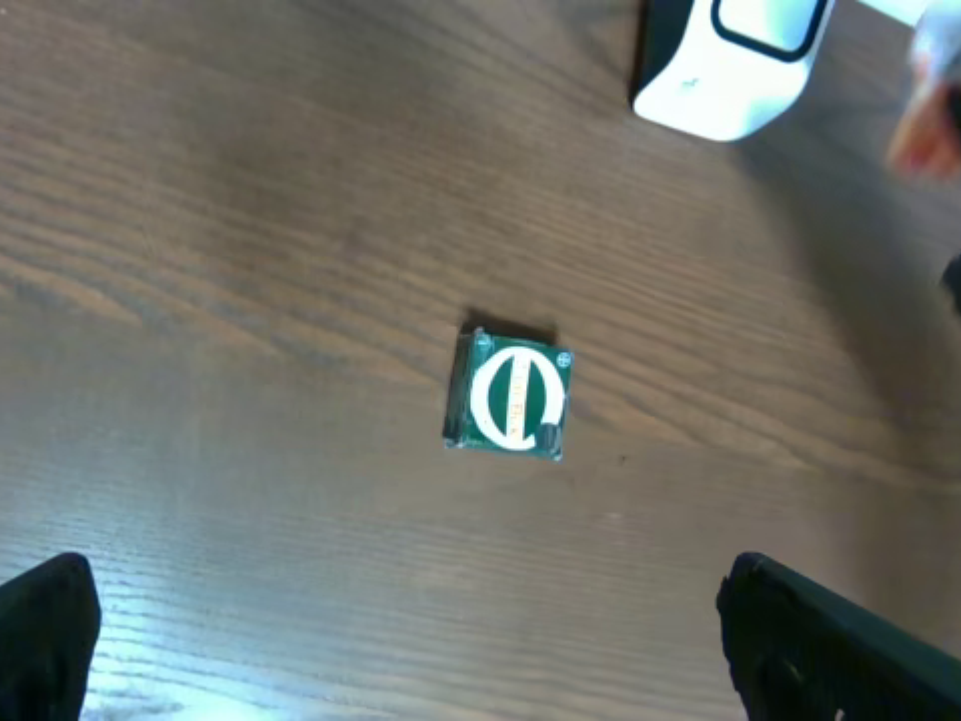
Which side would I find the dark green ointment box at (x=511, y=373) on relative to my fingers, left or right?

I'd say right.

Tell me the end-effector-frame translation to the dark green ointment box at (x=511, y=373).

It's 59 mm to the right, 91 mm down and 250 mm forward.

